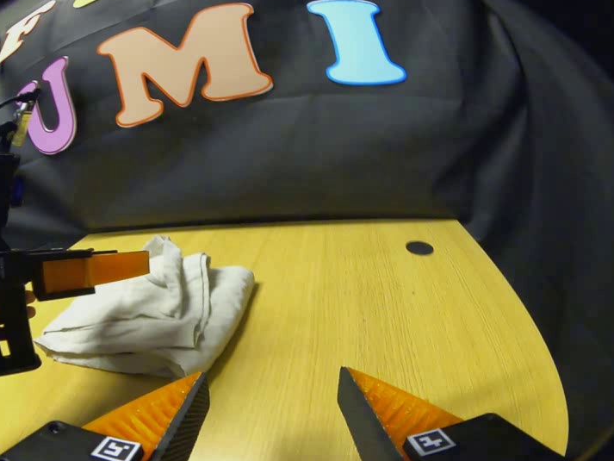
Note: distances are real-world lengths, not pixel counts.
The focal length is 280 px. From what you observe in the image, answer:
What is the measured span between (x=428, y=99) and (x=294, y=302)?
489 millimetres

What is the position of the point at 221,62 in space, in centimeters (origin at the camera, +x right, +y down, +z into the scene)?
(-15.0, -38.9, 43.7)

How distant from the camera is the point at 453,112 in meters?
0.445

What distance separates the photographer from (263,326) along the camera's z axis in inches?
14.15

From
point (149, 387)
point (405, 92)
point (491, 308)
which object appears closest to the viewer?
point (149, 387)

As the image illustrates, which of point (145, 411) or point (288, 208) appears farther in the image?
point (288, 208)

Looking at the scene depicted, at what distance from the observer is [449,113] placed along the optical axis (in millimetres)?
448

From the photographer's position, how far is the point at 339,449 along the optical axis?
18.5 cm

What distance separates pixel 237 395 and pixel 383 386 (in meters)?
0.218

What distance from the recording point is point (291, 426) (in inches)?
8.39

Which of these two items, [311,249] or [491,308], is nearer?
[491,308]

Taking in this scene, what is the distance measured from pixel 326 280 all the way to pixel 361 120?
35.3cm

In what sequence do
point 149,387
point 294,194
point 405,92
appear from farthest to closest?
1. point 294,194
2. point 405,92
3. point 149,387

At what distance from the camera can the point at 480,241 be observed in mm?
565

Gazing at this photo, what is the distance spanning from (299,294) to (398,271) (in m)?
0.178

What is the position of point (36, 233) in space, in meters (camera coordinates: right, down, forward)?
(-0.898, -0.027, 0.593)

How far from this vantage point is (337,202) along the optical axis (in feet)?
2.023

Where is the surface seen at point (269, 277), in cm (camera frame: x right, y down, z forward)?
(-6.6, 9.2, 47.2)

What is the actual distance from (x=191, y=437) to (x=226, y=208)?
595mm

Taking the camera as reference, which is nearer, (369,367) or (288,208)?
(369,367)

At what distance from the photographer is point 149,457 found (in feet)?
0.154

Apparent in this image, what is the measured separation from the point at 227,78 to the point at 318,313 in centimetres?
52.0

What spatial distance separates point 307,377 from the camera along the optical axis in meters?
0.273
